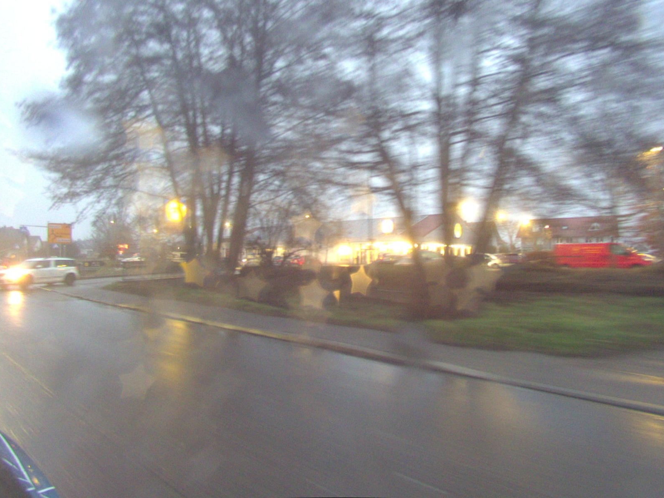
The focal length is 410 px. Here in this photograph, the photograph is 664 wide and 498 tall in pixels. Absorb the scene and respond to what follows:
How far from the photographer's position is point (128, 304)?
13656 mm

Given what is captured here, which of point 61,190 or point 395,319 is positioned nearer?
point 395,319

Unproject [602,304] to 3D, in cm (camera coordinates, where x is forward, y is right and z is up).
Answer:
(951, 629, -127)

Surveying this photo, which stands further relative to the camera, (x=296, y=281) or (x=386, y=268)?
(x=296, y=281)

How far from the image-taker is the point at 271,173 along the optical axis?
30.2ft

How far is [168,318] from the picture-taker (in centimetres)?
1107

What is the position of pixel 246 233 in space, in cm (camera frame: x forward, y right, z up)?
(1753, -358, 64)

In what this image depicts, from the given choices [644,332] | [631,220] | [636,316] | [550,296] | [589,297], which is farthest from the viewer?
[631,220]

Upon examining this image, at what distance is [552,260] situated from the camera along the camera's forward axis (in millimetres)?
17952

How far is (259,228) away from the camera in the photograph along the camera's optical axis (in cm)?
2581

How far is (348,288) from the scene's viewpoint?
16968 millimetres

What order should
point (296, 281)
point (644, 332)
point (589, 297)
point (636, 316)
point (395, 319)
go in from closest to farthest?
point (644, 332), point (636, 316), point (589, 297), point (395, 319), point (296, 281)

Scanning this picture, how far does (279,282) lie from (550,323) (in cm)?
1638

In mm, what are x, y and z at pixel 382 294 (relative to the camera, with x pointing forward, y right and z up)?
(15376, 1899, -1629)

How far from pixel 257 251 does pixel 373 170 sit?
1613 centimetres

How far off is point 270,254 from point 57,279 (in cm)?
1221

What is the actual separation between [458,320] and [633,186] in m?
4.88

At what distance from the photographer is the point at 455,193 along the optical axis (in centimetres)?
1213

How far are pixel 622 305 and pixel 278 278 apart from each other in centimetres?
1667

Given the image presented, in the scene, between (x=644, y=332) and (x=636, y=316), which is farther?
(x=636, y=316)

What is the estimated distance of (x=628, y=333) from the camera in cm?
664

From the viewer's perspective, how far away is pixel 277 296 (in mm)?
20371

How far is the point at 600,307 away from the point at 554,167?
4.38 metres
